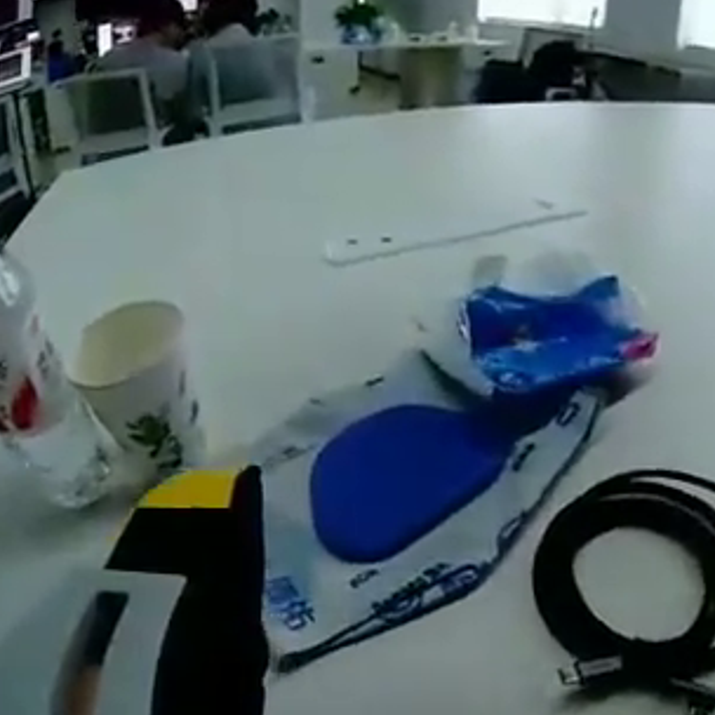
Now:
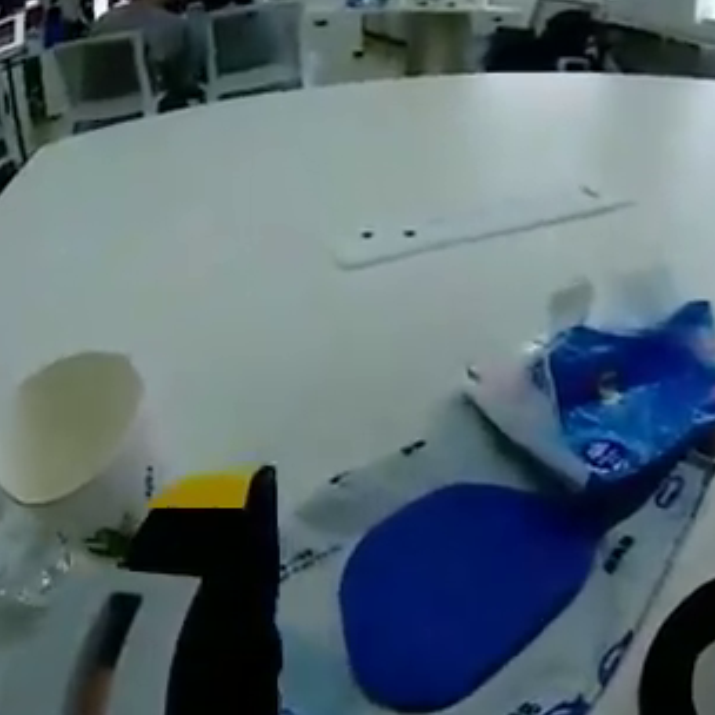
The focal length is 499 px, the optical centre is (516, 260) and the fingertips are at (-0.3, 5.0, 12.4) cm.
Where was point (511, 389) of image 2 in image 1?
[445, 335]
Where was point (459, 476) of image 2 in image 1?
[406, 399]
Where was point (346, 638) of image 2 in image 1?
[312, 508]
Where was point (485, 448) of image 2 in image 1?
[429, 382]
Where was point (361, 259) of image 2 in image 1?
[345, 259]
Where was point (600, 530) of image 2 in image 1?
[511, 441]
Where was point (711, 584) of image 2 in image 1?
[600, 486]
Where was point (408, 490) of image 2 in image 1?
[366, 408]
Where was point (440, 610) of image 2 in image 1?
[382, 488]
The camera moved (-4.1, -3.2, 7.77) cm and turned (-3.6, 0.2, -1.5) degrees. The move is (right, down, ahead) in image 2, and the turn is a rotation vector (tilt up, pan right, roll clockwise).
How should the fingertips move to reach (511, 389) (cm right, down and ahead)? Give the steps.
In image 1: (445, 335)
Lens distortion: small
Without the rotation = (445, 335) rotated by (3.6, -0.2, 1.5) degrees = (442, 301)
Parallax in y = 301 − 389 = -88 px
Pixels from centre = 301 − 260 = 41 px
Depth = (focal length × move down − pixels from centre × move ahead) / parallax = (499 × (-3.2) − 41 × 7.77) / (-88) = (-1596.8 − 318.57) / (-88) = -1915.37 / (-88) = 21.8 cm
Right of the camera ≈ -0.2 cm
Down from the camera ≈ 5.8 cm
Offset = (right, down, depth) − fingertips = (-0.2, 5.8, 21.8) − (-0.3, 5.0, 12.4) = (0.1, 0.8, 9.4) cm
Between the fingers? no
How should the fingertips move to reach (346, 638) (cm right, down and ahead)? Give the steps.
In image 1: (312, 508)
Lens distortion: too large to triangulate
Depth ≈ 13.1 cm
Right of the camera ≈ -6.0 cm
Down from the camera ≈ 13.3 cm
Offset = (right, down, depth) − fingertips = (-6.0, 13.3, 13.1) − (-0.3, 5.0, 12.4) = (-5.7, 8.3, 0.7) cm
Between the fingers? no
